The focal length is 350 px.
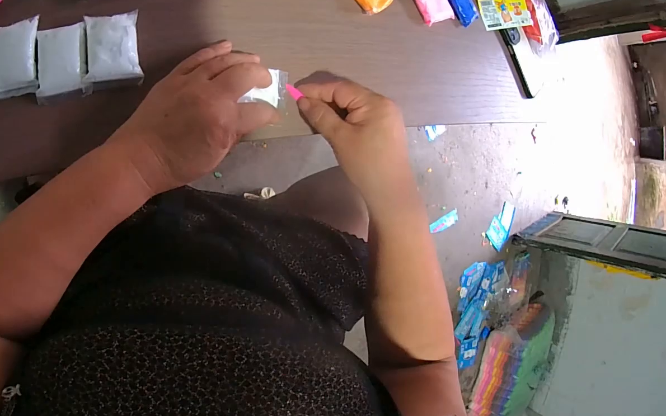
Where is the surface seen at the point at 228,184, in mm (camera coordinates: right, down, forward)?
(-291, -67, 934)

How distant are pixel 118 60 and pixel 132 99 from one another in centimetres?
3.9

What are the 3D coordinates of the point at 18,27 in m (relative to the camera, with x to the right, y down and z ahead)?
(-0.255, -0.160, 0.168)

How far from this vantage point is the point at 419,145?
1.25 meters

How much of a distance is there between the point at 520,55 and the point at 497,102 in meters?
0.12

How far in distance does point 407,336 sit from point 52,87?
0.40 meters

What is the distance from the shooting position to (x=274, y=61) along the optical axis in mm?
306

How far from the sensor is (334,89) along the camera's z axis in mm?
297

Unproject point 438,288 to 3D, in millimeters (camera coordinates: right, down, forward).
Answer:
(105, 77, 321)

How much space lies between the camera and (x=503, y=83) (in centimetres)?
49.4

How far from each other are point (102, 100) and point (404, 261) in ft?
1.00

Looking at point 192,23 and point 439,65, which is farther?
point 439,65

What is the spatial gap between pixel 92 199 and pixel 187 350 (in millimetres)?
127

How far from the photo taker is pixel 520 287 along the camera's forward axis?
155.2cm

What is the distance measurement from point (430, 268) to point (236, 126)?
0.22m

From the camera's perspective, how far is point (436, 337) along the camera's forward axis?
320 millimetres

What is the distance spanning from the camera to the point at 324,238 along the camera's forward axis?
487 millimetres

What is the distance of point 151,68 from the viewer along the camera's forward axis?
0.825 feet

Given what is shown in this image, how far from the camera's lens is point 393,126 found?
28.5 centimetres
